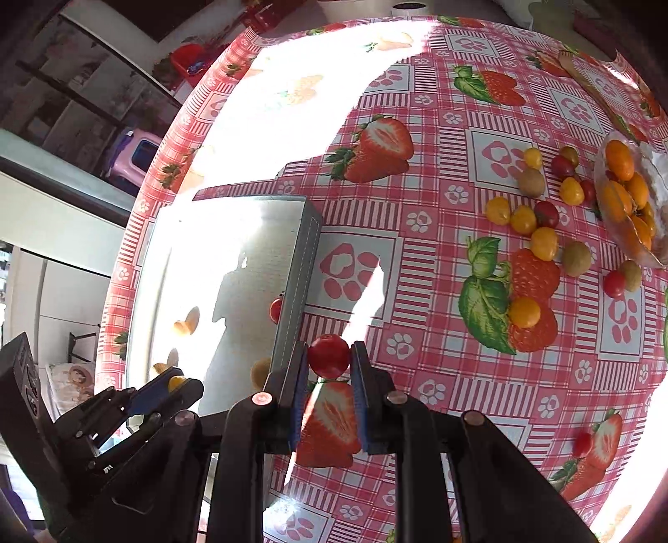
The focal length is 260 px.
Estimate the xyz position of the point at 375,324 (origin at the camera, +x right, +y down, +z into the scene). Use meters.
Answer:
(0.034, 0.028, 0.180)

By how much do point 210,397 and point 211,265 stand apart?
0.435ft

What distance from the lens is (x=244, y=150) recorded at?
0.276 m

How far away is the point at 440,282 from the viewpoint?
0.169 meters

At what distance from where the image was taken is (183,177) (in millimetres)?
298

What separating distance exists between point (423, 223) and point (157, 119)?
207.0cm

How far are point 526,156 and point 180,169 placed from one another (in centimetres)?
40.9

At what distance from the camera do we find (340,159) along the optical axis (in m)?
0.221

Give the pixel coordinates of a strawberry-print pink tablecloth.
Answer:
[418,125]

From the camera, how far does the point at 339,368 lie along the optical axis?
0.116 meters

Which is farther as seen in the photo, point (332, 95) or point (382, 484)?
point (332, 95)

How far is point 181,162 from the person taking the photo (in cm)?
29.7

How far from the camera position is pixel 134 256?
0.877ft

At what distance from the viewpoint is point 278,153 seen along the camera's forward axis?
0.252 meters

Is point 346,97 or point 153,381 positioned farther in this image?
point 346,97

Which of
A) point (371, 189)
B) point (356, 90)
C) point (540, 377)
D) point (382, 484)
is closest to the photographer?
point (540, 377)

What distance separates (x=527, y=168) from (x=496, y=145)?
45 millimetres

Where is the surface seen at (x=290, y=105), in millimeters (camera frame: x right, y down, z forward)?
(-48, -230, 268)

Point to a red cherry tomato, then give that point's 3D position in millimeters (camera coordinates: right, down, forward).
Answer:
(328, 355), at (0, 32, 115)
